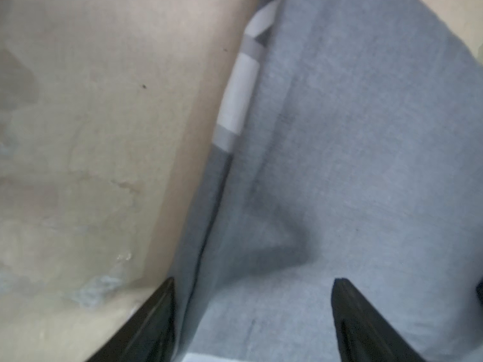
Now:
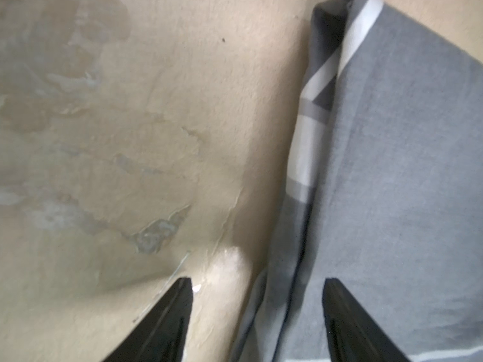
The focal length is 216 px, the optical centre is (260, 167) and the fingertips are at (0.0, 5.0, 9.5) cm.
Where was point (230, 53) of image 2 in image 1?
[154, 99]
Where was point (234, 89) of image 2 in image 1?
[163, 134]
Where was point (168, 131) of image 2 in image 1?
[96, 187]
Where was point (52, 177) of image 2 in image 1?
out of view
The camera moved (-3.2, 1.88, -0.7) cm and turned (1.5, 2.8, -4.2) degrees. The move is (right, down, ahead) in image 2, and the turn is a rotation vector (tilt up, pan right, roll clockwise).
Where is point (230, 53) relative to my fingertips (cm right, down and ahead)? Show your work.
In image 1: (154, 99)
Lens distortion: small
Corrected for the turn = (154, 99) rotated by (-1.5, -2.8, 4.2) degrees = (147, 95)
Disparity in x = 147 − 230 = -83 px
Pixels from centre = 147 − 260 = -113 px
Depth = (focal length × move right − pixels from centre × move ahead) ÷ disparity = (216 × (-3.2) − (-113) × (-0.7)) ÷ (-83) = (-691.2 − 79.1) ÷ (-83) = -770.3 ÷ (-83) = 9.3 cm
Right of the camera ≈ -1.2 cm
Down from the camera ≈ -4.6 cm
Offset = (right, down, depth) − fingertips = (-1.2, -4.6, 9.3) − (0.0, 5.0, 9.5) = (-1.2, -9.6, -0.2) cm
Between the fingers? no
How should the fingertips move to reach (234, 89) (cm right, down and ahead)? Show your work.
In image 1: (163, 134)
Lens distortion: small
Corrected for the turn = (163, 134) rotated by (-1.5, -2.8, 4.2) degrees = (153, 132)
Disparity in x = 153 − 234 = -81 px
Pixels from centre = 153 − 260 = -107 px
Depth = (focal length × move right − pixels from centre × move ahead) ÷ disparity = (216 × (-3.2) − (-107) × (-0.7)) ÷ (-81) = (-691.2 − 74.9) ÷ (-81) = -766.1 ÷ (-81) = 9.5 cm
Right of the camera ≈ -1.1 cm
Down from the camera ≈ -3.2 cm
Offset = (right, down, depth) − fingertips = (-1.1, -3.2, 9.5) − (0.0, 5.0, 9.5) = (-1.1, -8.2, 0.0) cm
Between the fingers? no
